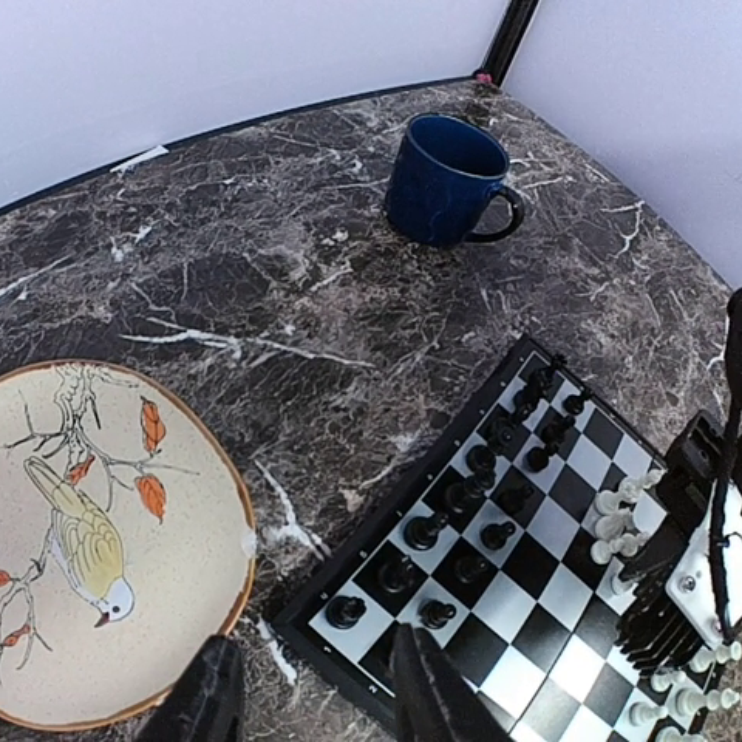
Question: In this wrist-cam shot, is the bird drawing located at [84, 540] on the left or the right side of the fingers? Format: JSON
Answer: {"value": "left"}

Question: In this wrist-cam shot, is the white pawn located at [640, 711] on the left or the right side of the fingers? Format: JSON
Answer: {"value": "right"}

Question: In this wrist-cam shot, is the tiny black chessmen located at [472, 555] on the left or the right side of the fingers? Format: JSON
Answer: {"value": "right"}

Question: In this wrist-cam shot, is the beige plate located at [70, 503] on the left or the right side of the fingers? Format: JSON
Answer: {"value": "left"}

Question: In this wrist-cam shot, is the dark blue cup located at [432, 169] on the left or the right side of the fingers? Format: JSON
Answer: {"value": "right"}

